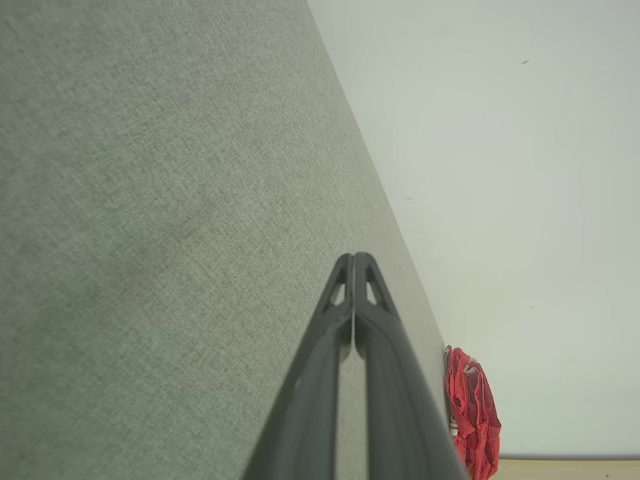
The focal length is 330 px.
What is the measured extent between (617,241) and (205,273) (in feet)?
2.572

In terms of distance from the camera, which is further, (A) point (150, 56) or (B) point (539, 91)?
(B) point (539, 91)

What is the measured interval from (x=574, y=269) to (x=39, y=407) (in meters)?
0.839

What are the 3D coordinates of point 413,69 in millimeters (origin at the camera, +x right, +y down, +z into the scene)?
(155, -284, 526)

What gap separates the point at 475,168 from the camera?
59.3 cm

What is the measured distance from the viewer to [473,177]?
1.973 ft

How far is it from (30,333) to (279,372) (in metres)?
0.134

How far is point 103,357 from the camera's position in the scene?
13.4cm

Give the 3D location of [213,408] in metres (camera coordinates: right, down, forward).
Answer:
(-0.056, 0.089, 0.169)

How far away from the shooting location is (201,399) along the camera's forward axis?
0.164 metres

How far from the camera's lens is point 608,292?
0.619 metres

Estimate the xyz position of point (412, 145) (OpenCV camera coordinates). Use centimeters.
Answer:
(17.5, -17.7, 59.6)

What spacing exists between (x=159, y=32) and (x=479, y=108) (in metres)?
0.516

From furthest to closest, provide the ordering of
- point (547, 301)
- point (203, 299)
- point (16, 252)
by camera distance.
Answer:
point (547, 301) → point (203, 299) → point (16, 252)

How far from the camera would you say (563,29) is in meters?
0.445

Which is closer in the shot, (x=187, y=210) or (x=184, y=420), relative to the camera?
(x=184, y=420)

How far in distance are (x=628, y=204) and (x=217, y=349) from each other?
750mm

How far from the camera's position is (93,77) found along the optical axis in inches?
6.03

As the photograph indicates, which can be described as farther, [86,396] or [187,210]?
[187,210]

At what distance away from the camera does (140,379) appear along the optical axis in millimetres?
143

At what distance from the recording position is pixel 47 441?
11.2cm

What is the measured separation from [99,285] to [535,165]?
0.670 m

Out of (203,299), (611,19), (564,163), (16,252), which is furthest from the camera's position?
(564,163)
